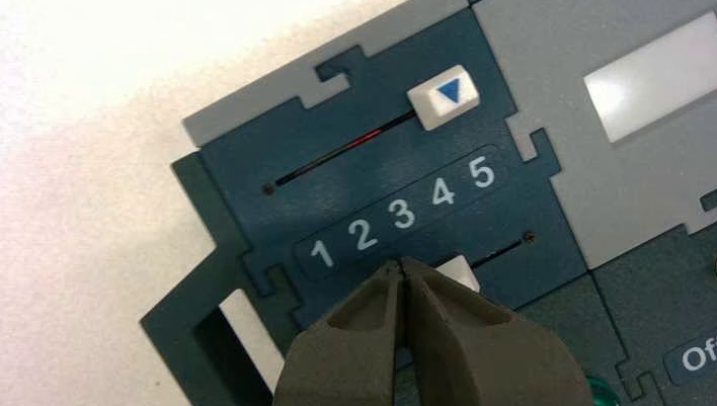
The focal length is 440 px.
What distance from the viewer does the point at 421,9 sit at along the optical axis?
138mm

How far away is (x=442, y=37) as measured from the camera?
0.454 feet

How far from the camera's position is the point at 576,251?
0.15m

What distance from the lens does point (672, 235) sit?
149 millimetres

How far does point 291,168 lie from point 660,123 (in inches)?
4.92

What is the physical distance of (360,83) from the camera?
0.459 ft

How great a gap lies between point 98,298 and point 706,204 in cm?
28.0

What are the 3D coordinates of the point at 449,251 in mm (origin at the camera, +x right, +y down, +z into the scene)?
(31, 16, 148)

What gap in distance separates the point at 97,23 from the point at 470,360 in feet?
0.78

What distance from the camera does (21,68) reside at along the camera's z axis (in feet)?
0.73

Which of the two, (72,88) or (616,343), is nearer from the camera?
(616,343)

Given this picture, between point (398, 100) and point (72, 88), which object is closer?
point (398, 100)

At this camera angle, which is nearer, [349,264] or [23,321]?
[349,264]

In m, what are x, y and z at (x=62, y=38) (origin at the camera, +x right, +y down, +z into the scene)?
(-0.147, -0.081, 0.220)

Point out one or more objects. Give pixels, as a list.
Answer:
- knob (460,273)

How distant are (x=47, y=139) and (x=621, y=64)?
26.0cm

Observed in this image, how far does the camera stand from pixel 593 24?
0.457 feet

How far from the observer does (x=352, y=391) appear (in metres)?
0.07
